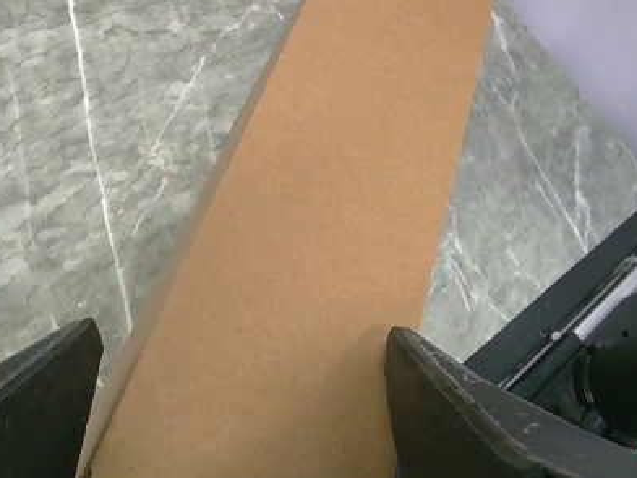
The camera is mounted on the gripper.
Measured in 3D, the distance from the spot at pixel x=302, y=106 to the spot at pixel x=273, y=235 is 45 millimetres.
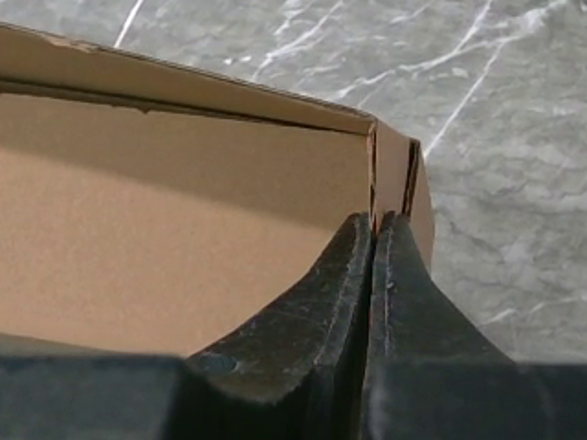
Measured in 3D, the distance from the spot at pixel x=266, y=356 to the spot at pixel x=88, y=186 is 122 millimetres.
